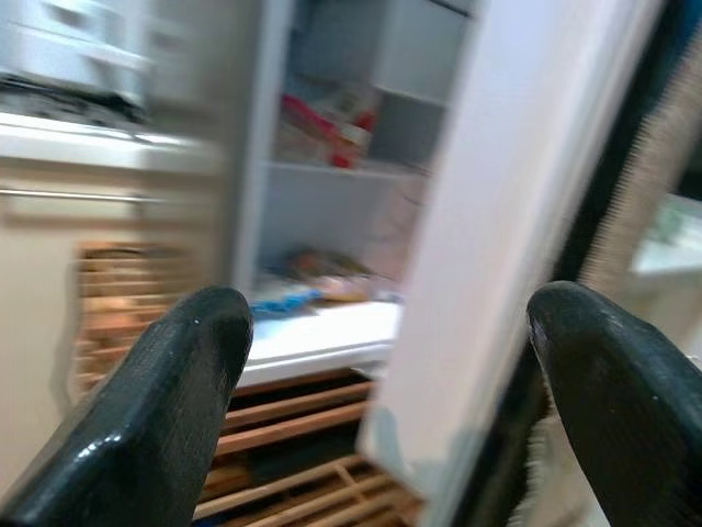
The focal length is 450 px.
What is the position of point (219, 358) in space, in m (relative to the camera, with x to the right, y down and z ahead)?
(-0.025, 0.017, 0.082)

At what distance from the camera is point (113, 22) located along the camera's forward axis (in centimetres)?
87.5

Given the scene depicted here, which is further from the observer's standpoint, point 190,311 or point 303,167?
point 303,167

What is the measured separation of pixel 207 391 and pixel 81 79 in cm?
102.7

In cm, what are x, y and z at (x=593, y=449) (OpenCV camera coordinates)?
(4.1, 3.2, 7.6)

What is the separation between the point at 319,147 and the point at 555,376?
0.47 meters

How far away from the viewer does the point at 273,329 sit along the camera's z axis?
52.7 centimetres

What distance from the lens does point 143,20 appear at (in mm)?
912

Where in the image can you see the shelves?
(328, 281)

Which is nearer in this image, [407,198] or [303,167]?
[303,167]

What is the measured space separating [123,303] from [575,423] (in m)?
0.60

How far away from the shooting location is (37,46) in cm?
82.2

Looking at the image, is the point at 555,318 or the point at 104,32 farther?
the point at 104,32

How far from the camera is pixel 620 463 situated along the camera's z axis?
6.9 centimetres

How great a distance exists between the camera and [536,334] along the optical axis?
0.10m

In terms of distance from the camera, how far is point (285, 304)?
0.56 meters

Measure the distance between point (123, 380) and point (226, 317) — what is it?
2.4 centimetres

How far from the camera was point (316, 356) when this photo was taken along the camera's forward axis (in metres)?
0.52
